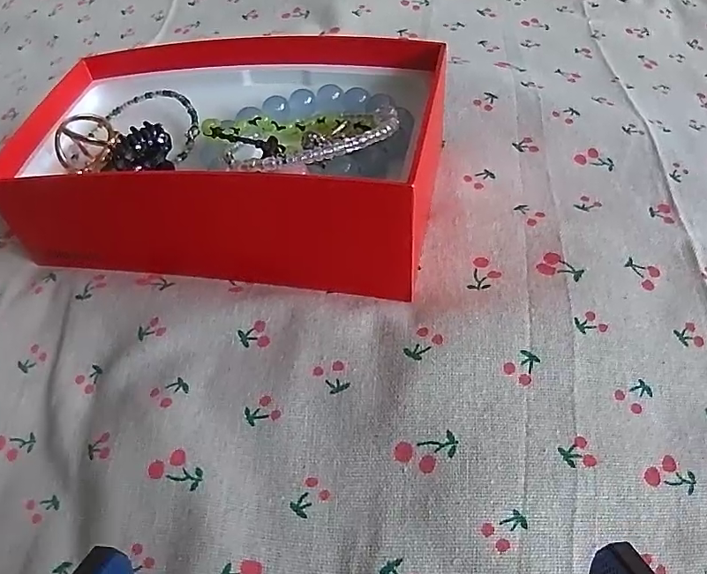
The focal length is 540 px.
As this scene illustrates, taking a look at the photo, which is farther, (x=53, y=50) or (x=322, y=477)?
(x=53, y=50)

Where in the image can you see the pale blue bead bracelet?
(312, 105)

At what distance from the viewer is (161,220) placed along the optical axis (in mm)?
186

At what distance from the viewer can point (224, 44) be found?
8.78 inches

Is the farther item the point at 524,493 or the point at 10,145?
the point at 10,145

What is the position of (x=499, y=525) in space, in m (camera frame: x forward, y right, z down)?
(0.139, 0.042, 0.066)

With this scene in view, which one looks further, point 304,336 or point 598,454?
point 304,336

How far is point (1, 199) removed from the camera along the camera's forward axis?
0.191 metres

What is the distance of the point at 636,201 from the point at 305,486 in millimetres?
184

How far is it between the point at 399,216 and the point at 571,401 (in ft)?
0.261

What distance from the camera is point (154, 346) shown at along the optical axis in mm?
189

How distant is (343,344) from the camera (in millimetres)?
183

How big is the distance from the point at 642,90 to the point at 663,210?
0.110 m

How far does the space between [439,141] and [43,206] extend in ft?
0.528

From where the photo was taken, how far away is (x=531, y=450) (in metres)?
0.152

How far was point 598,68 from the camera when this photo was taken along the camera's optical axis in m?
0.291

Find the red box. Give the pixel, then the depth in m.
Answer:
(219,213), 0.177 m

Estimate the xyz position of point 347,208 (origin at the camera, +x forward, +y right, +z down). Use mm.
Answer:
(164, -2, -24)

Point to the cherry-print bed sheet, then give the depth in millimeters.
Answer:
(450, 392), 166 millimeters

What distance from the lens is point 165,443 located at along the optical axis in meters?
0.165
